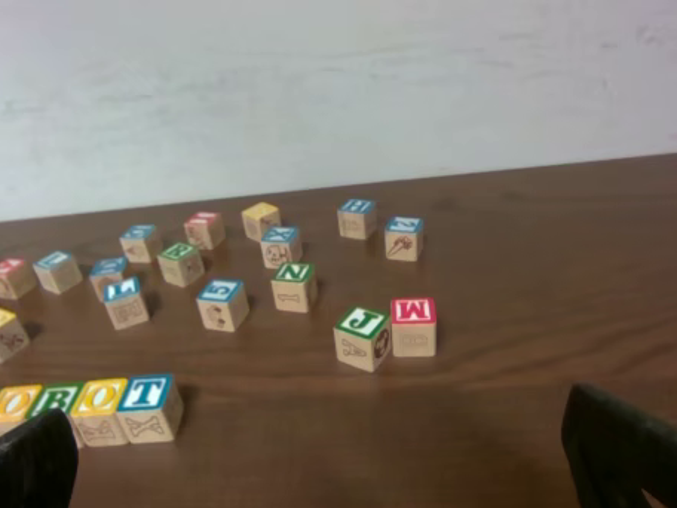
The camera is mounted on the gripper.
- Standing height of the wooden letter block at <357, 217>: 2.9 cm
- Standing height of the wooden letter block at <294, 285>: 3.1 cm
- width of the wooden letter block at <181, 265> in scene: 3.8 cm
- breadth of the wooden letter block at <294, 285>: 3.5 cm
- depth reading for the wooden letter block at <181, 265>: 45.3 cm
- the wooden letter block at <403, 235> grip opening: 3.3 cm
